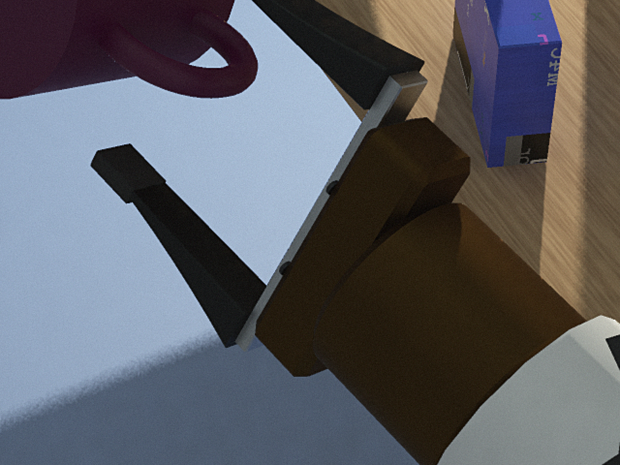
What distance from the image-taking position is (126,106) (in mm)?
1848

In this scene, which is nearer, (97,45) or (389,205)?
(389,205)

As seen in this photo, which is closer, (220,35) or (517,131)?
(220,35)

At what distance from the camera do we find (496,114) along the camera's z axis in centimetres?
82.0

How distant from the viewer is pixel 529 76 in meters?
0.804

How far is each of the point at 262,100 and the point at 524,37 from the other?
3.508 ft

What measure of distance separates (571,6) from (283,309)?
398mm

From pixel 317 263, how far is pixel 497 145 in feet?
0.953

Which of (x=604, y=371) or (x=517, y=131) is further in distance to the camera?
(x=517, y=131)

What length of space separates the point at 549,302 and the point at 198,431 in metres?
1.074

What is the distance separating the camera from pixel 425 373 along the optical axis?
0.521m

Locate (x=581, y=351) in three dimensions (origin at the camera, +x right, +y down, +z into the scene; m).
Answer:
(0.076, 0.033, 0.511)

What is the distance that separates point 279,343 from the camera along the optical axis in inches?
22.72

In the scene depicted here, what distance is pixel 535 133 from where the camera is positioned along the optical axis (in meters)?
0.832

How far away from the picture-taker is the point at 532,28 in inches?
31.37

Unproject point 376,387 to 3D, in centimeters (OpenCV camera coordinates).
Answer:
(1.9, 4.5, 53.4)

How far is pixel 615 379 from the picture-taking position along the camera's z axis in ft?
1.663
